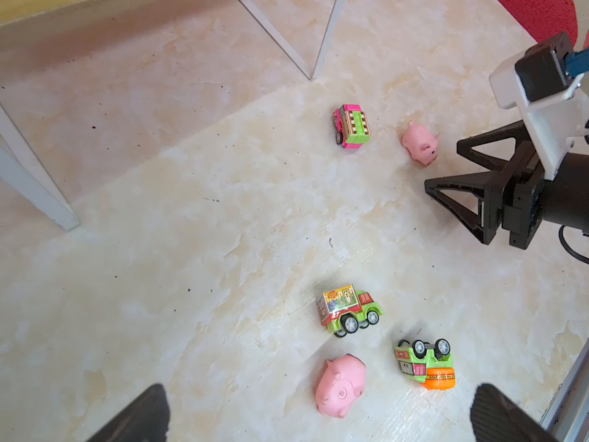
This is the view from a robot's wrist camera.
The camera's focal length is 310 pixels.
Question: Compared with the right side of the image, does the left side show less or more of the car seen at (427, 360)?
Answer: less

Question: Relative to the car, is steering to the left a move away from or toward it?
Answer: away from

